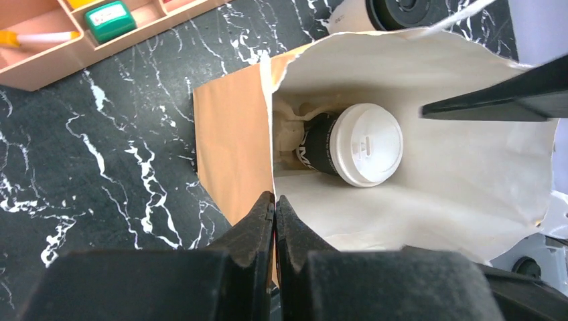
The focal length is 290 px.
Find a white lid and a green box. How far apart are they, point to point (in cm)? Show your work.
White lid: pixel (366, 142), depth ≈ 27.0 cm
Green box: pixel (109, 19), depth ≈ 26.8 cm
Difference across the image ≈ 26.6 cm
Depth difference = 27.0 − 26.8 = 0.2 cm
Distance = √(difference across the image² + depth difference²) = √(26.6² + 0.2²) = 26.6 cm
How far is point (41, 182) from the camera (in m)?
0.32
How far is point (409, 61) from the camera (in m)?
0.20
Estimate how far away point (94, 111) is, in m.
0.33
